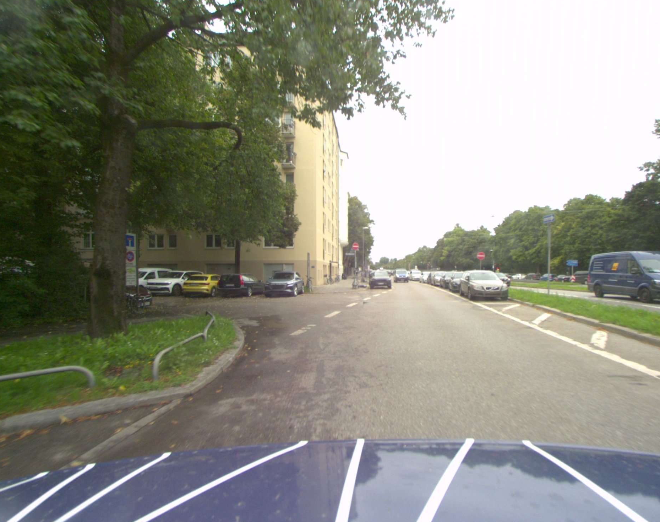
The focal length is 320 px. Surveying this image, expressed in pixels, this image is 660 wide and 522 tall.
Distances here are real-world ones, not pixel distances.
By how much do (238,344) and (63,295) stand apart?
7010mm

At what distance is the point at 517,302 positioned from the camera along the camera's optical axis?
44.7 ft

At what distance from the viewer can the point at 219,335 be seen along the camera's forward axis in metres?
7.39

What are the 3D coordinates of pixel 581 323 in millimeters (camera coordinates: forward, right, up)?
(8046, 6842, -1691)

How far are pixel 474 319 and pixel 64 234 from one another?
14010mm

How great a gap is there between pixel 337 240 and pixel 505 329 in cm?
4023

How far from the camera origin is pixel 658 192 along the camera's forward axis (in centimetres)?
4131

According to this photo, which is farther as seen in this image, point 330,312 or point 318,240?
point 318,240

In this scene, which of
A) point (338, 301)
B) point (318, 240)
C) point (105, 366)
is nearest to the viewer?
point (105, 366)

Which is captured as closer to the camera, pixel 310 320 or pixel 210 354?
pixel 210 354

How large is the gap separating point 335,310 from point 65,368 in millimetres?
9215

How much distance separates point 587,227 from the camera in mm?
54569

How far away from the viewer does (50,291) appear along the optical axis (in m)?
10.3

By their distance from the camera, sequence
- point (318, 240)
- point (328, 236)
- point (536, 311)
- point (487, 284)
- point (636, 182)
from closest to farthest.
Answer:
point (536, 311) → point (487, 284) → point (318, 240) → point (328, 236) → point (636, 182)

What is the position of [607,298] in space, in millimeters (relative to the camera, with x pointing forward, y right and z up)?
(16261, 15328, -2044)

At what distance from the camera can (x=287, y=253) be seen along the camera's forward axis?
30.5m

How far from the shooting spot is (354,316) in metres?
11.7

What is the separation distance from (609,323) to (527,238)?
252ft

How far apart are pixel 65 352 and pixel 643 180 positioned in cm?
6446

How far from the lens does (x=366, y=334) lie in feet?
26.2

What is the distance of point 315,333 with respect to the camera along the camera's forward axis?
870cm

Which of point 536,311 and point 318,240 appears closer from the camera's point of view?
point 536,311

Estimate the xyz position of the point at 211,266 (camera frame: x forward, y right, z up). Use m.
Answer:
(31.53, -10.89, -0.62)
